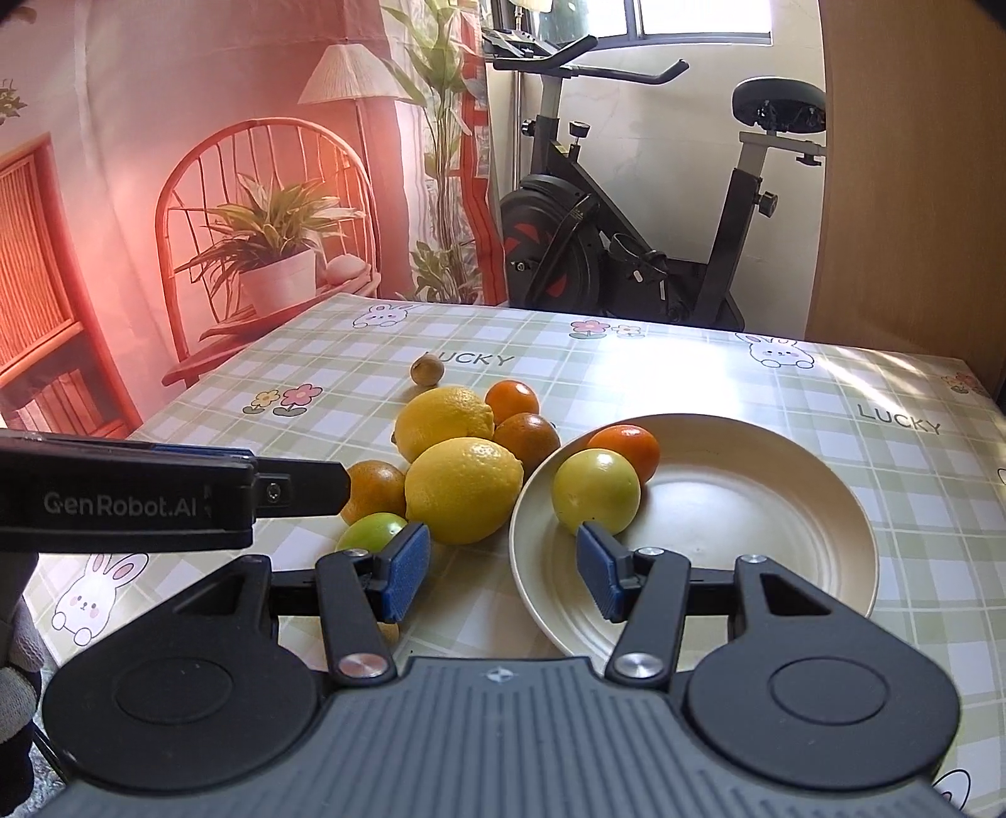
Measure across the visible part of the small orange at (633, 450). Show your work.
Real span ~ 3.8 cm
Edges: (603, 429), (657, 467)
Apparent span = sqrt((657 - 603)**2 + (467 - 429)**2) = 66 px
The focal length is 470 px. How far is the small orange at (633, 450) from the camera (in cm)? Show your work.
Distance from the camera = focal length * real span / apparent span = 470 * 3.8 / 66 = 27.1 cm
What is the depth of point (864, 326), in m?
0.473
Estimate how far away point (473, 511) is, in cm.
23.0
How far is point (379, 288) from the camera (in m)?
0.871
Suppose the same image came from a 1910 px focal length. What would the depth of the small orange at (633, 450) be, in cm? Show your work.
Distance from the camera = focal length * real span / apparent span = 1910 * 3.8 / 66 = 110.0 cm
